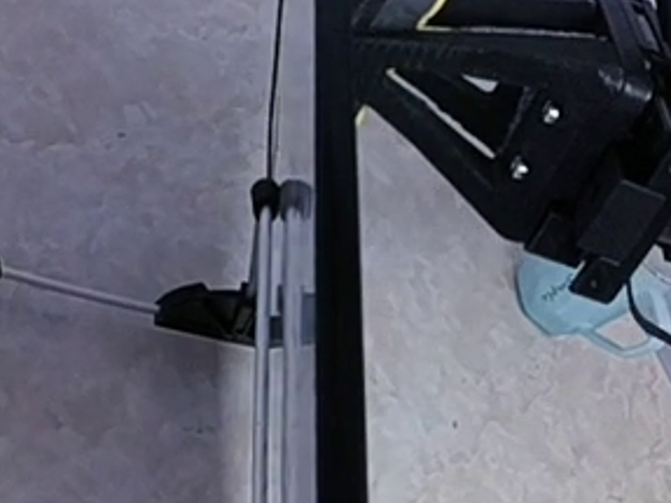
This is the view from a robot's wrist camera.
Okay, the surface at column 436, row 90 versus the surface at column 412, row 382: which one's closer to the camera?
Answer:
the surface at column 436, row 90
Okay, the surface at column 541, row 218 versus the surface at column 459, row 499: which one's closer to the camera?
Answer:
the surface at column 541, row 218
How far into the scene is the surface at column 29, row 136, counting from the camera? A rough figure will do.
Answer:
43 cm
